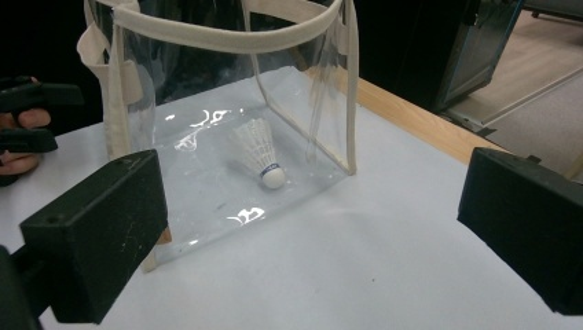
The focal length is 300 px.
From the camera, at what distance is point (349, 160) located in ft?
1.145

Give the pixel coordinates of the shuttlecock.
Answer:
(261, 156)

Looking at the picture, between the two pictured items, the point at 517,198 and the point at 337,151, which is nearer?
the point at 517,198

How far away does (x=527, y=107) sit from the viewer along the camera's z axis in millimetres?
1736

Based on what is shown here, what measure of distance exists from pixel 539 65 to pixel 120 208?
9.411 feet

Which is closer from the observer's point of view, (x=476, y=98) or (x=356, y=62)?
(x=356, y=62)

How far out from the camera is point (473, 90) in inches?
68.46

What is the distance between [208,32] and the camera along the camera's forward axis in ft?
0.479

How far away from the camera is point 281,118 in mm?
457

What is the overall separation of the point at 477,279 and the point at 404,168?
0.479ft

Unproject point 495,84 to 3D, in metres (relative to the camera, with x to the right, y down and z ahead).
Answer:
(1.352, -0.530, 1.959)

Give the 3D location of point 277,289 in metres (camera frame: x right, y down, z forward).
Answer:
(-0.012, 0.108, 0.258)

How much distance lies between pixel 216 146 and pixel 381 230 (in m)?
0.242

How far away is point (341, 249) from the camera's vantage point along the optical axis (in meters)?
0.286

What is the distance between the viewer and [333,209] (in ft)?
1.059

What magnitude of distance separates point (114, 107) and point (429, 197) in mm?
311

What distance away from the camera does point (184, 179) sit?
365 mm

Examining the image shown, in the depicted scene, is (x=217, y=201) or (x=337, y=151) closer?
(x=217, y=201)
